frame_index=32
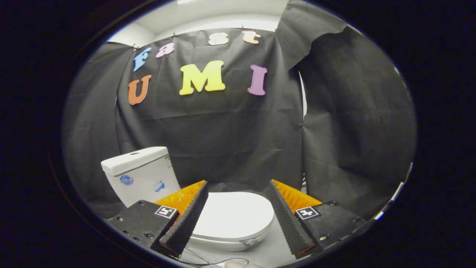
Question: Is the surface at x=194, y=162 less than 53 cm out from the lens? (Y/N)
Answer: N

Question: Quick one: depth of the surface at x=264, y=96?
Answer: 100.9 cm or so.

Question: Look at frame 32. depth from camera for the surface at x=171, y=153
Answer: It's roughly 103.5 cm from the lens.

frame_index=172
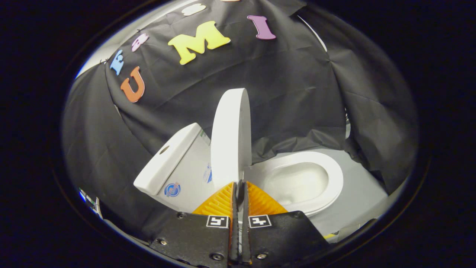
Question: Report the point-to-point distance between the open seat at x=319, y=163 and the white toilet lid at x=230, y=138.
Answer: Around 44.1 cm, point to point.

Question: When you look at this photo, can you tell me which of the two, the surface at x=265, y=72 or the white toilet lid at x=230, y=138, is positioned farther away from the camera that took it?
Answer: The surface at x=265, y=72, I'd say.

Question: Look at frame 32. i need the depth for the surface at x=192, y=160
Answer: It's about 108.1 cm away.

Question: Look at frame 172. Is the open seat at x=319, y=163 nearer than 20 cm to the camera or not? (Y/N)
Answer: N

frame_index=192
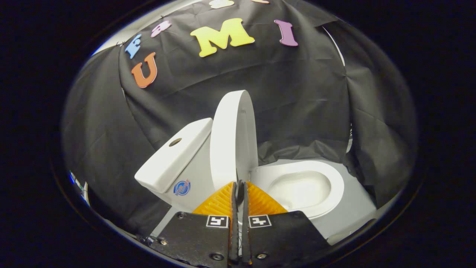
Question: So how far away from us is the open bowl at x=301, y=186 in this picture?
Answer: About 47.5 cm from the camera.

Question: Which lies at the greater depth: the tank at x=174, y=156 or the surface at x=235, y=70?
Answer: The surface at x=235, y=70 is the farther one.

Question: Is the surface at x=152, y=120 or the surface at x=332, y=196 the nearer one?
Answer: It looks like the surface at x=332, y=196 is nearer.

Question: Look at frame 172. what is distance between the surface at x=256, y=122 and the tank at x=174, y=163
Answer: Roughly 85.3 cm in a straight line.

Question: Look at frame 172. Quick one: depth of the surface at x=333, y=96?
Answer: Approximately 71.9 cm.

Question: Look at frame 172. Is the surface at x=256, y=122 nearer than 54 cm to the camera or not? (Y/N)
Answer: N

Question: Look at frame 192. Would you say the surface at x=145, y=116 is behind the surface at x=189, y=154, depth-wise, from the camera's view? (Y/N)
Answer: Y

